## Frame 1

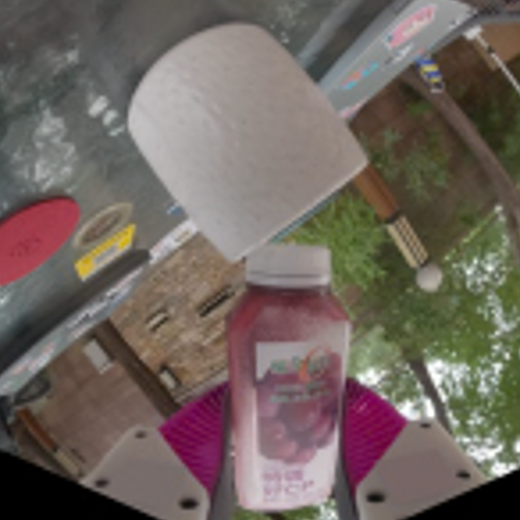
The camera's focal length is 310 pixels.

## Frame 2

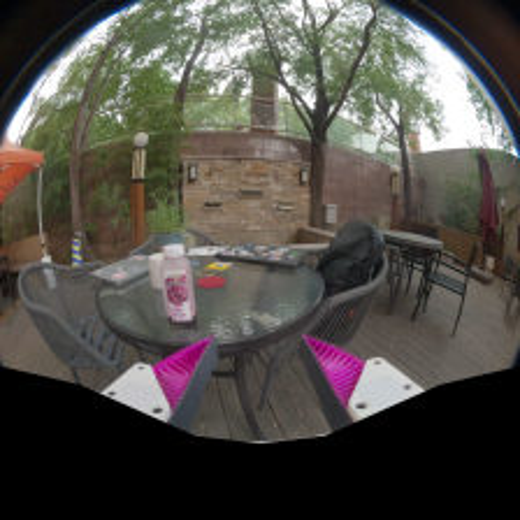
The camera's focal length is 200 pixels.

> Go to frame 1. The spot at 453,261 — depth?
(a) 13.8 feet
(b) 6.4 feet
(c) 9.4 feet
(c) 9.4 feet
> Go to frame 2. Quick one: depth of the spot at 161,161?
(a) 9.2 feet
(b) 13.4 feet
(a) 9.2 feet
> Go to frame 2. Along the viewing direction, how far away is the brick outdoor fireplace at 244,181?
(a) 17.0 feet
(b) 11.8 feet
(b) 11.8 feet
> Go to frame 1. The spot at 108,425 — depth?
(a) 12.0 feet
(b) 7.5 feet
(a) 12.0 feet
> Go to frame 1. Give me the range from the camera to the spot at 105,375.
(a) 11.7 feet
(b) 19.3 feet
(a) 11.7 feet
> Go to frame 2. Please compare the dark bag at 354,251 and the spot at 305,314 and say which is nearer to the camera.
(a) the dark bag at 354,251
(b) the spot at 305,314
(b) the spot at 305,314
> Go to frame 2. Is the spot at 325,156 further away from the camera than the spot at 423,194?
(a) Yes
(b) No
(b) No
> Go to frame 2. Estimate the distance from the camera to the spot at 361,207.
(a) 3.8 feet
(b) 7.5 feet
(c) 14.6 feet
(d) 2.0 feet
(c) 14.6 feet
